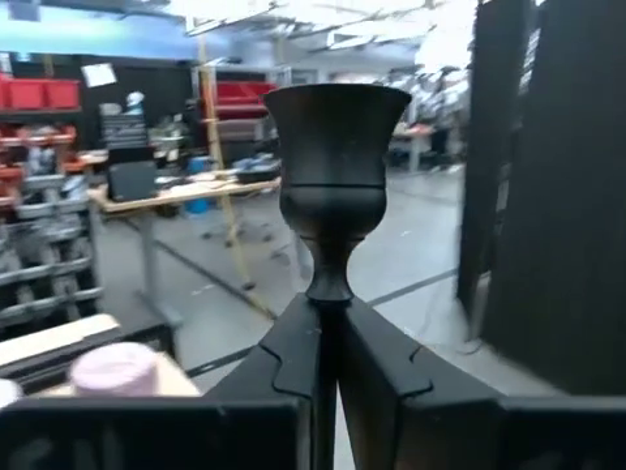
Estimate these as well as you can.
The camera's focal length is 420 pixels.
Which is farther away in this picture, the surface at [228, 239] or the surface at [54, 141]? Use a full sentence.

Between the surface at [228, 239] and the surface at [54, 141], the more distant from the lens is the surface at [228, 239].

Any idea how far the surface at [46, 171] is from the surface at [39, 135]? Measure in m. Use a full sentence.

The 3D distance between the surface at [46, 171] and the surface at [39, 135] comes to 0.17 metres.

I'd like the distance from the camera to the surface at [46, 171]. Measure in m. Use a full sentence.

The range from the camera to the surface at [46, 171] is 1.89 metres.

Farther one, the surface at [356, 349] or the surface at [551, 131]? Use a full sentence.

Of the surface at [356, 349] and the surface at [551, 131], the more remote from the camera is the surface at [551, 131].

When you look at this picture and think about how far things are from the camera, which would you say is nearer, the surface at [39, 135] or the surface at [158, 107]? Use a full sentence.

Of the surface at [158, 107] and the surface at [39, 135], the one nearer the lens is the surface at [39, 135].

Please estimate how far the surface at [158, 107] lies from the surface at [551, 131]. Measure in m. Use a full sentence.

A string stretched from the surface at [158, 107] to the surface at [551, 131] would measure 4.31 metres.

